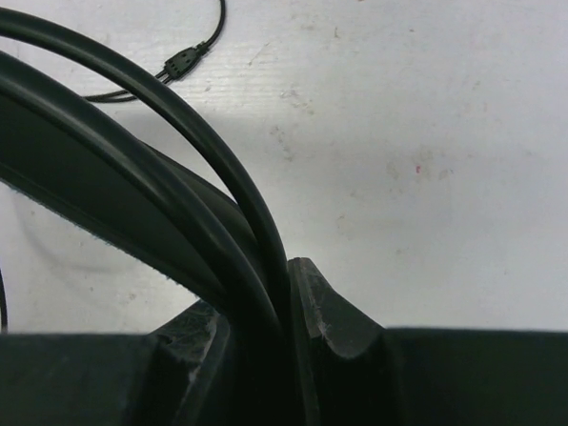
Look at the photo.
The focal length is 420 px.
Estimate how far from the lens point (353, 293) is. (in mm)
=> 339 mm
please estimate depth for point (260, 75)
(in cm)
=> 30.3 cm
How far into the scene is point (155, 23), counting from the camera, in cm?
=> 29.4 cm
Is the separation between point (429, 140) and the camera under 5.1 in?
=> No
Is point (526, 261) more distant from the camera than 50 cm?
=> No
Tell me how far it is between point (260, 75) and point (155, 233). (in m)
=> 0.241 m
